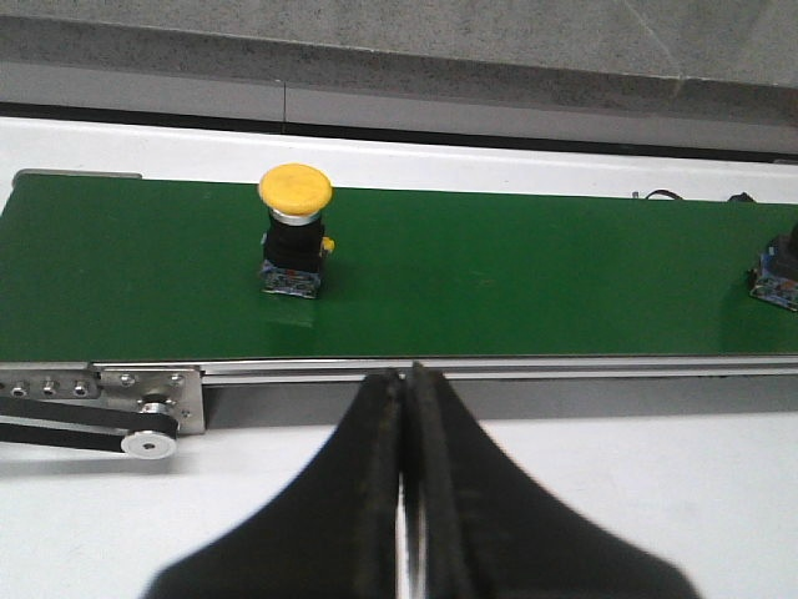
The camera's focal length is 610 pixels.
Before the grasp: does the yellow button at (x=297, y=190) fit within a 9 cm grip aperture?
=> yep
